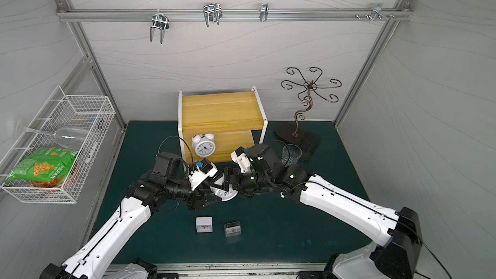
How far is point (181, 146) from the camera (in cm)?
78.7
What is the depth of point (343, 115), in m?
1.206
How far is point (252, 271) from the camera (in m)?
0.782
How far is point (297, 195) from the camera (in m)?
0.521
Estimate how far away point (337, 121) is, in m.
1.246
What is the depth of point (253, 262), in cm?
80.7
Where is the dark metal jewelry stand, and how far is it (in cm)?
(308, 142), 100.6 cm
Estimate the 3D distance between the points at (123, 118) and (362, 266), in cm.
119.1
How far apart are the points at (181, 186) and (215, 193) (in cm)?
10.9
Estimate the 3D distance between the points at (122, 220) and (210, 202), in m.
0.266
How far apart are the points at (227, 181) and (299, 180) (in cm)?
19.7
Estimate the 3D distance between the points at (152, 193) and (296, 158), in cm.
71.3
